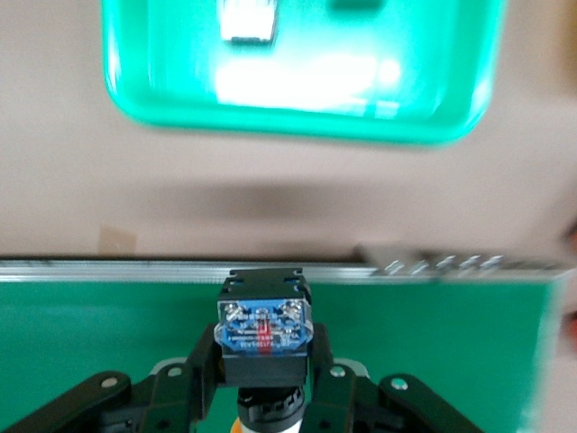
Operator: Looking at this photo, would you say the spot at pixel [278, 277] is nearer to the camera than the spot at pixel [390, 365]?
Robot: Yes.
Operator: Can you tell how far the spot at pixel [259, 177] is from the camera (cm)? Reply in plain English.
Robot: The camera depth at the spot at pixel [259, 177] is 26.3 cm.
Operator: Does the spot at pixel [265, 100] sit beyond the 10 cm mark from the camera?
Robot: Yes.
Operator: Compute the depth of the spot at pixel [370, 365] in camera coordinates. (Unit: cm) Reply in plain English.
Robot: The camera is separated from the spot at pixel [370, 365] by 21.8 cm.
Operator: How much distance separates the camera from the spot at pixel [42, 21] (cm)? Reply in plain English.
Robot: The estimated depth of the spot at pixel [42, 21] from the camera is 24.1 cm.
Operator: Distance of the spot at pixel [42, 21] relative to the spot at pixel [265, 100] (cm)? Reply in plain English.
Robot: In the real scene, the spot at pixel [265, 100] and the spot at pixel [42, 21] are separated by 16.4 cm, point to point.
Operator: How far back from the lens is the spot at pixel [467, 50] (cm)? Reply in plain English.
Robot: In camera coordinates, the spot at pixel [467, 50] has a depth of 23.2 cm.
